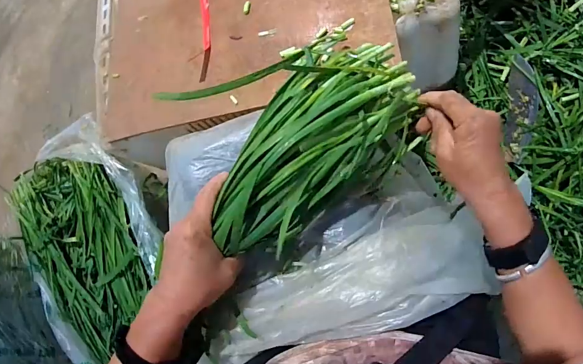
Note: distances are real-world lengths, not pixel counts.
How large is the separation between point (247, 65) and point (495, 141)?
318 mm

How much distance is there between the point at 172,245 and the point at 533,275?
1.075 feet

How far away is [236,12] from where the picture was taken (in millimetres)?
481

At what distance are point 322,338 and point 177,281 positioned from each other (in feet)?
0.51

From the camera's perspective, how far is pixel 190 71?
494 mm

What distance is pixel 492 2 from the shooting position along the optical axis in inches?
23.27

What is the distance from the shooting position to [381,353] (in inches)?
13.04

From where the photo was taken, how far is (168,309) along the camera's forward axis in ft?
1.05

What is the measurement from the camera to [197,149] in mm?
419

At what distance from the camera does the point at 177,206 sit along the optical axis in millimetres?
420

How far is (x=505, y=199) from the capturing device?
29.0 cm

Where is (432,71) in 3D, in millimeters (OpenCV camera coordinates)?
(222, -176, 556)

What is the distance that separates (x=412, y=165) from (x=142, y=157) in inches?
16.35

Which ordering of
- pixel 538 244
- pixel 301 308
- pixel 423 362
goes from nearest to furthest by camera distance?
pixel 538 244 → pixel 423 362 → pixel 301 308

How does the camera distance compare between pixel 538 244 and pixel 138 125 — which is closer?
pixel 538 244

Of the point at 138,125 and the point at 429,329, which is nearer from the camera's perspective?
the point at 429,329

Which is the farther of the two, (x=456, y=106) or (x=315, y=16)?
(x=315, y=16)

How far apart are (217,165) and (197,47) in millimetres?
195

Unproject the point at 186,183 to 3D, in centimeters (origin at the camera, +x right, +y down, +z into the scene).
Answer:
(-11.8, 0.3, 41.2)

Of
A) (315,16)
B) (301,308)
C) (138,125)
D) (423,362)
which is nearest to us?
(423,362)

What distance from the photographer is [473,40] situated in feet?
1.90

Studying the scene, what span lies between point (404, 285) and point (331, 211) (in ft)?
0.35

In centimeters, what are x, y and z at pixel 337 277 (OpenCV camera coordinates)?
(4.4, 9.4, 36.1)
